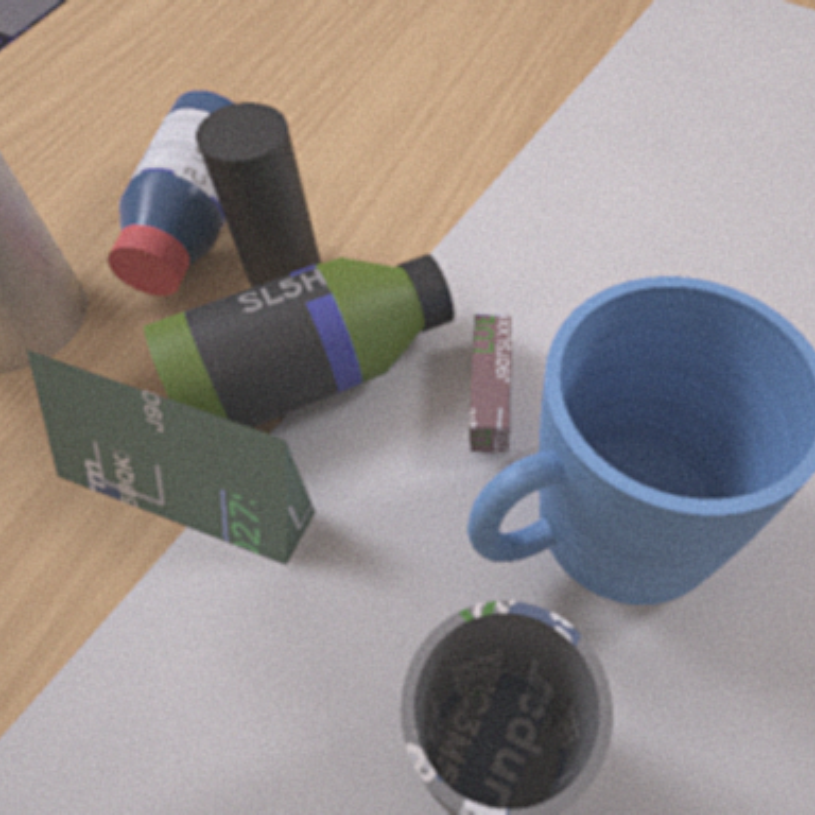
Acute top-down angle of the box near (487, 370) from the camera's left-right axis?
Around 85 deg

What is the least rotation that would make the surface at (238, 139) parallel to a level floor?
Around 0 deg

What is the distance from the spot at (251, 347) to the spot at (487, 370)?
Around 89 millimeters

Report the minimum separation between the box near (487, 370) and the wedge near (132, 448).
Around 63 millimeters

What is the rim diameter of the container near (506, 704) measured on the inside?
Around 43 millimeters

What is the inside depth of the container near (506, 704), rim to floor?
Around 73 millimeters

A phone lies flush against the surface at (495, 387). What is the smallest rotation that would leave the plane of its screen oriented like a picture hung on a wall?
Around 90 deg

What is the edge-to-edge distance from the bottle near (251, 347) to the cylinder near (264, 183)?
Around 22 millimeters

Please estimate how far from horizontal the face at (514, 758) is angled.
Around 0 deg

